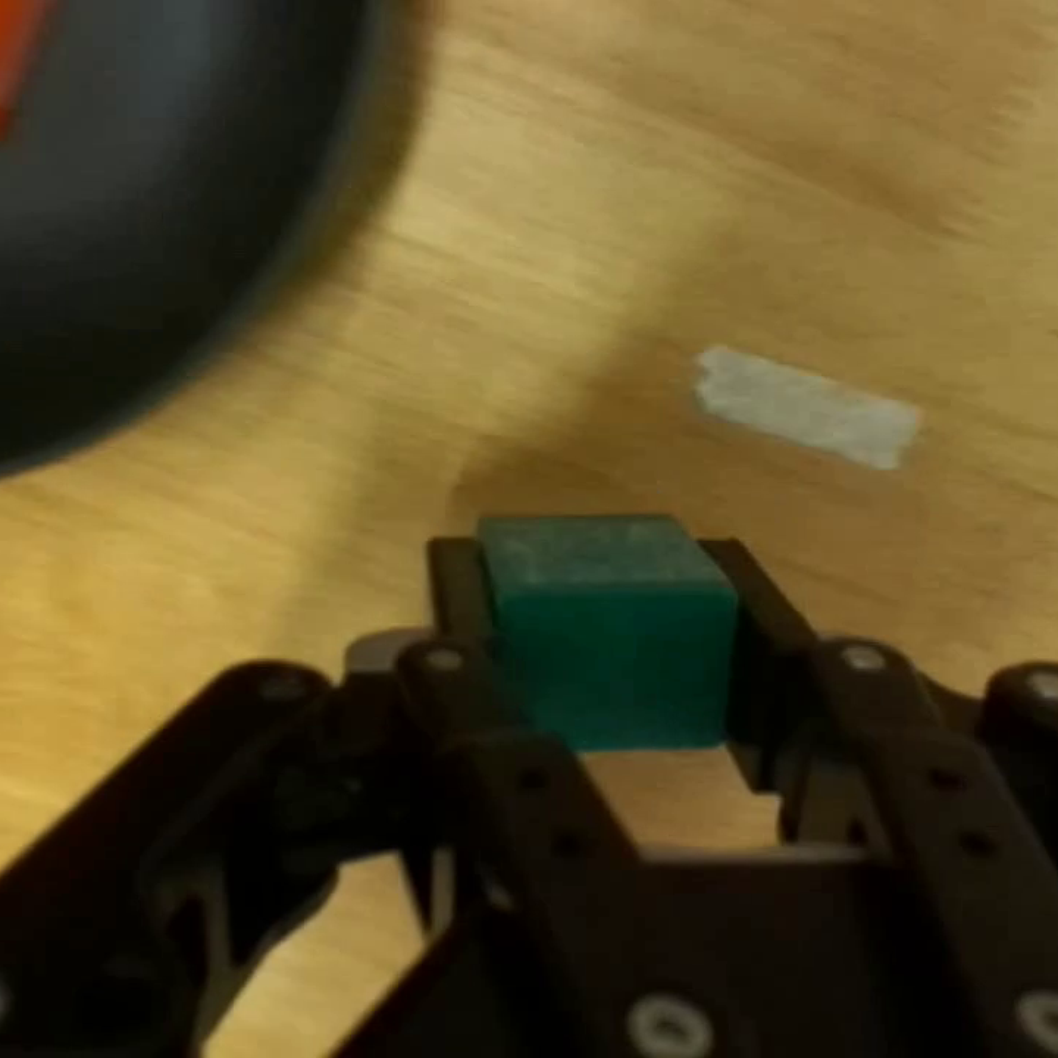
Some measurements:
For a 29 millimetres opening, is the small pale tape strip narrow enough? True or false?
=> True
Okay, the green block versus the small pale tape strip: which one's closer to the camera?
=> The green block
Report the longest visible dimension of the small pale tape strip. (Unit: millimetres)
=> 42 millimetres
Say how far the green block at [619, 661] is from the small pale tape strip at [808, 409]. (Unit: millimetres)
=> 83 millimetres
